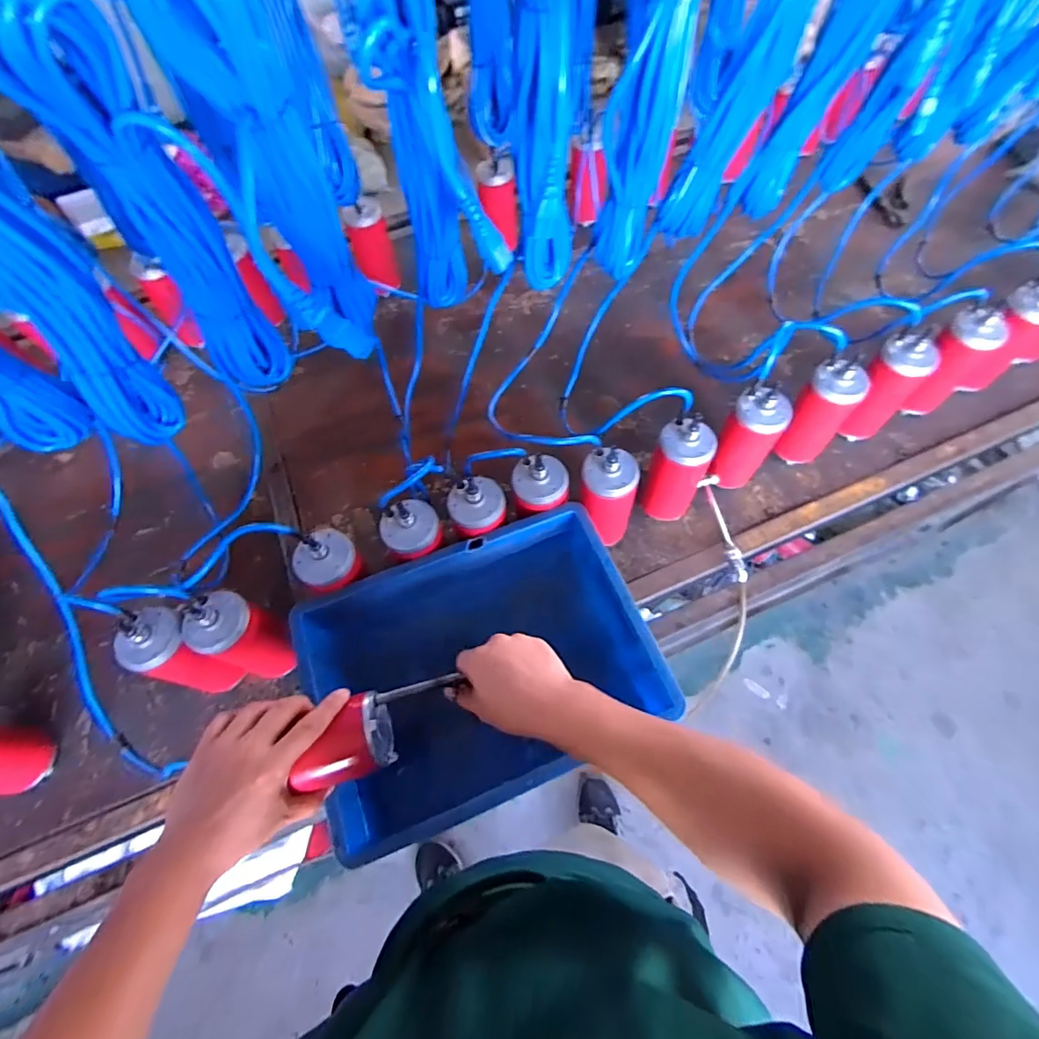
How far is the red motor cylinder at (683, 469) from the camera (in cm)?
75.2
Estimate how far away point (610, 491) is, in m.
0.701
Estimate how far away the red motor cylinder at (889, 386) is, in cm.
81.2
